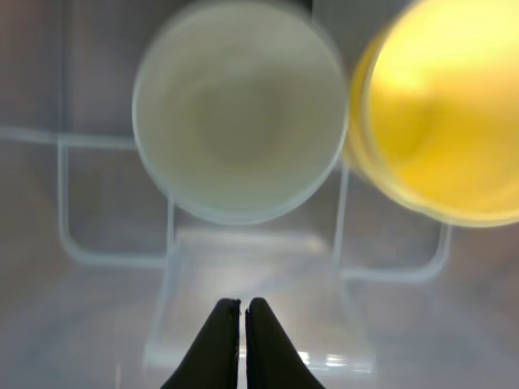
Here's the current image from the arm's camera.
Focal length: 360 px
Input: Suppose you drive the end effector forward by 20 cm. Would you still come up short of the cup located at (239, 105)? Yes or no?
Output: no
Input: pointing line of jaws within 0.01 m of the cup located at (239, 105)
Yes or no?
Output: no
